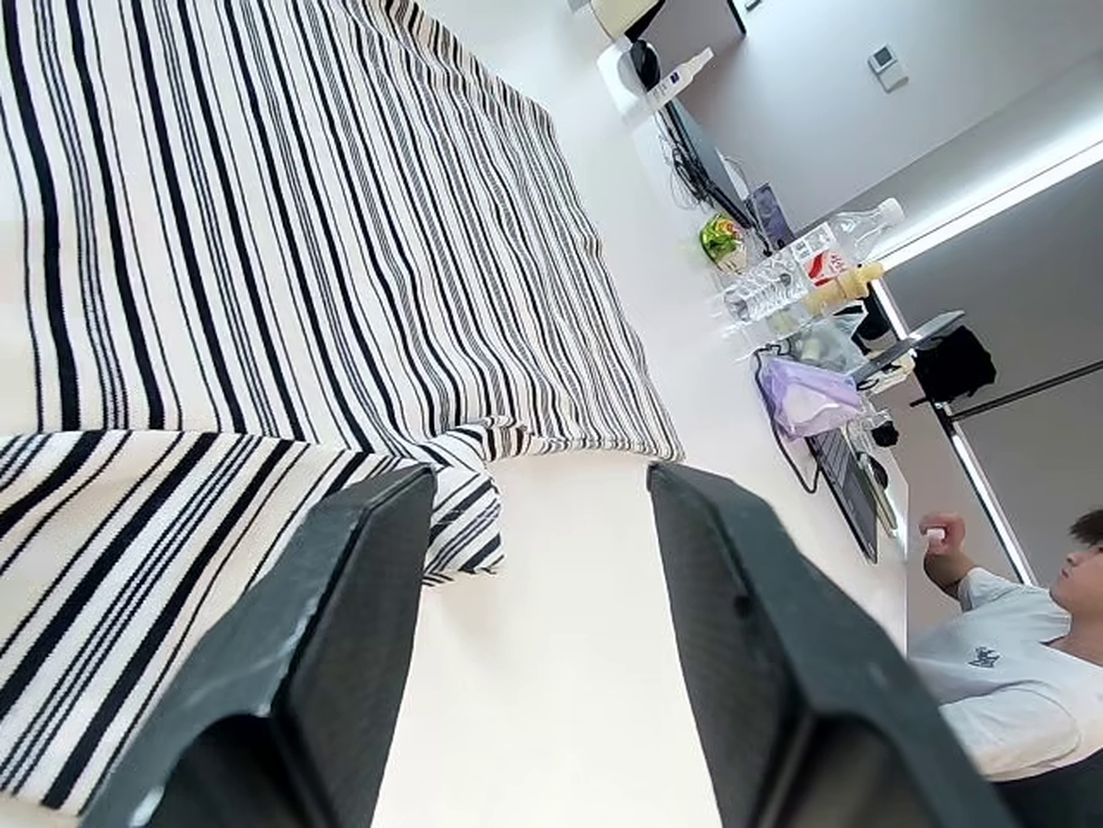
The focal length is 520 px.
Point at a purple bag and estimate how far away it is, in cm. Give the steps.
Position in the image: (810, 401)
Opposite edges: (801, 364), (824, 432)
Span in pixels = √((824 - 801)² + (432 - 364)²) = 72 px
Physical span ≈ 9.5 cm
Distance = focal length · physical span / span in pixels = 520 · 9.5 / 72 = 68.6 cm
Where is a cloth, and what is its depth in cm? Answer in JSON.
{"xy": [300, 245], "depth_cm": 19.2}
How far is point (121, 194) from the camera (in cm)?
15.0
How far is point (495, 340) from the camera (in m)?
0.26
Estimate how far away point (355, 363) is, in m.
0.19
